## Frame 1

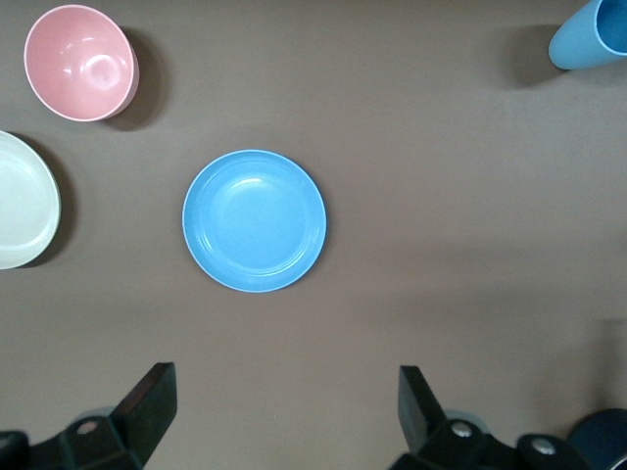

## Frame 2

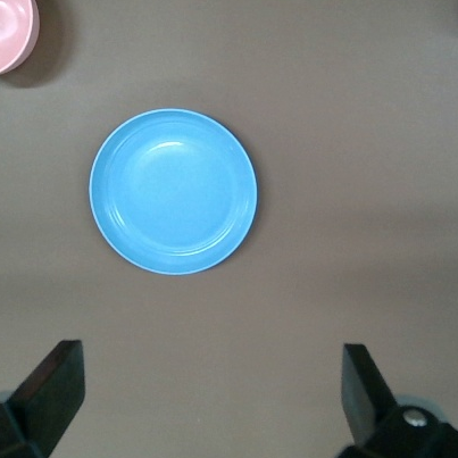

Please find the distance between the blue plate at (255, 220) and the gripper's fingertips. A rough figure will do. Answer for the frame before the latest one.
15 in.
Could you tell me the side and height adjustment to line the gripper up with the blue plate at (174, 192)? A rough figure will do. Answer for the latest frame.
3 in left, 1 in up.
